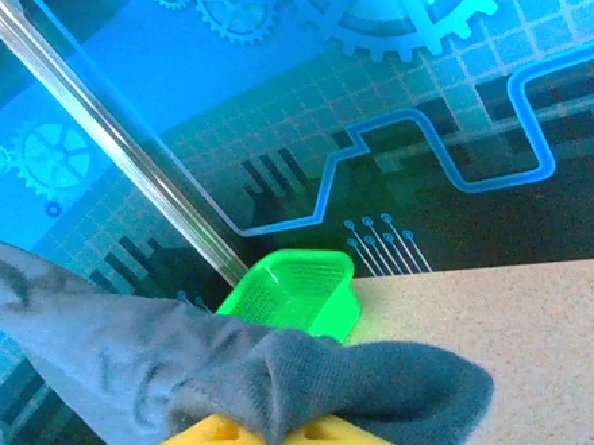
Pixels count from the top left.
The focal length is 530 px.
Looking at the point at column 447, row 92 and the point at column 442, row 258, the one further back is the point at column 442, row 258.
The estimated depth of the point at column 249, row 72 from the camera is 75 cm.
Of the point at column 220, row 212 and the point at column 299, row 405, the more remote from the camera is the point at column 220, row 212.
